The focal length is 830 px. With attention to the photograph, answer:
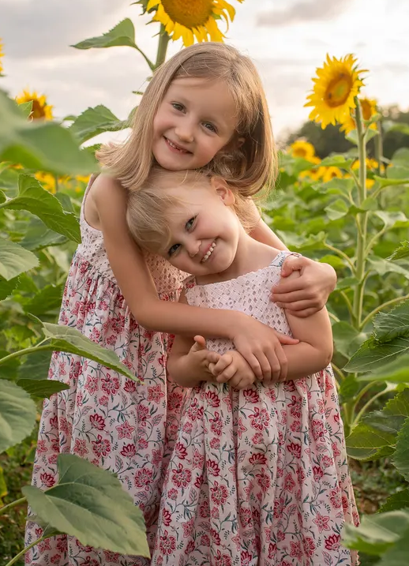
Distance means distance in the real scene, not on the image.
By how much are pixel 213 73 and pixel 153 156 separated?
0.24 m

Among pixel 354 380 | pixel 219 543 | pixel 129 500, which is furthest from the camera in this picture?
pixel 354 380

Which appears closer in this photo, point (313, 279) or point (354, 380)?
point (313, 279)

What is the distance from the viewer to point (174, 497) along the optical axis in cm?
191

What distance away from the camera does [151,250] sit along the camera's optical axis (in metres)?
1.95

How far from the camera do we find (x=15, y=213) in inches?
140

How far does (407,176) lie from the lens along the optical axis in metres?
3.30

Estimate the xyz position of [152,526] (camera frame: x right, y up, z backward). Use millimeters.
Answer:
(-126, -591, -2035)

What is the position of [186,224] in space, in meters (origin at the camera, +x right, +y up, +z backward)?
(-0.04, 0.13, -1.88)

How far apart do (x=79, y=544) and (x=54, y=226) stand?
873 mm

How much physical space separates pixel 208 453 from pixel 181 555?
0.24 m

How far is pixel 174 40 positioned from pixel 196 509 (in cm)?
124

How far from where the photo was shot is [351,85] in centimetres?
299

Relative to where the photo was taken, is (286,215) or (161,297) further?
(286,215)

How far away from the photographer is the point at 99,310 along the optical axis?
2038 mm

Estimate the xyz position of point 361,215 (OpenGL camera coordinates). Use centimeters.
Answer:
(53, 23, -282)

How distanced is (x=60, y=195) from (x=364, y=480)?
1.55 m

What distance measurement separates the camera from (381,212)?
118 inches

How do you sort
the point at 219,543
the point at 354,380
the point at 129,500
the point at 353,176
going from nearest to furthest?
the point at 129,500 → the point at 219,543 → the point at 354,380 → the point at 353,176

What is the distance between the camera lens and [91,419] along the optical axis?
199 centimetres

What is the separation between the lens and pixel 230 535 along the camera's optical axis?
1856 millimetres

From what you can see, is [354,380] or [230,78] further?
[354,380]

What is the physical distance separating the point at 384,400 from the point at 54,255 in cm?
141
